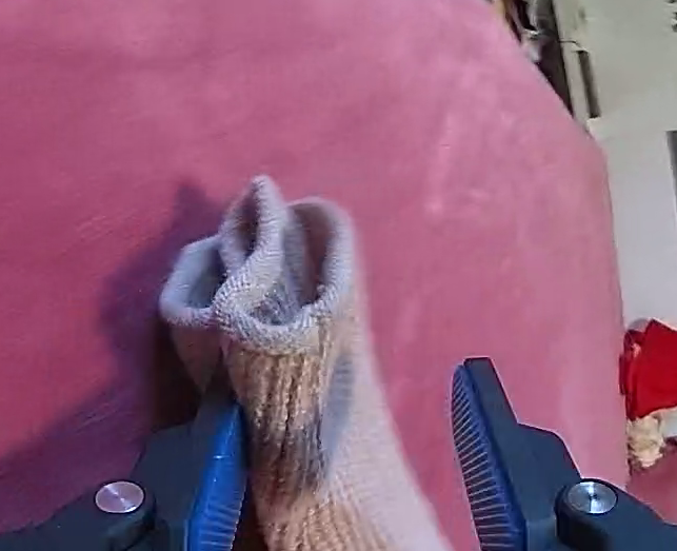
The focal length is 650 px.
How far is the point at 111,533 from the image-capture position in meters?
0.072

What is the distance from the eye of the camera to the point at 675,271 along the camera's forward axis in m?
1.608

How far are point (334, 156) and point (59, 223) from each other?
0.114 meters

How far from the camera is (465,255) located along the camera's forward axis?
1.054ft

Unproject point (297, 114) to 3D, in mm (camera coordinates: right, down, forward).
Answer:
(-12, -47, 188)

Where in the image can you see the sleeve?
(343, 472)

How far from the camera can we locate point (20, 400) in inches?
3.77

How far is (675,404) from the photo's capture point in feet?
5.111

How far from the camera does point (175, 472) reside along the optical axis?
0.089m

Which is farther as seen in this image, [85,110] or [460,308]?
[460,308]

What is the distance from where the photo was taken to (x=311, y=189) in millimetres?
190

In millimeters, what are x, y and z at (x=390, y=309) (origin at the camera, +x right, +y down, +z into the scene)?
(18, 12, 232)

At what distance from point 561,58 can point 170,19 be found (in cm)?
154.7

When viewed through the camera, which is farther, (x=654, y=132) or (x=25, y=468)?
(x=654, y=132)

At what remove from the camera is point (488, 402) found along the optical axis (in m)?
0.104

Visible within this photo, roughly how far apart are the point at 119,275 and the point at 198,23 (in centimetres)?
6.8

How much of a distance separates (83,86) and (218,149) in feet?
0.145

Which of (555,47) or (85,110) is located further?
(555,47)
